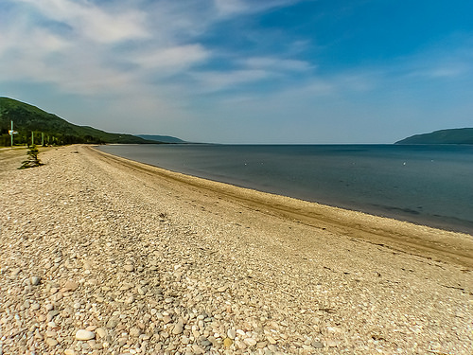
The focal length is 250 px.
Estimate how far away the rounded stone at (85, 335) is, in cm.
461.3
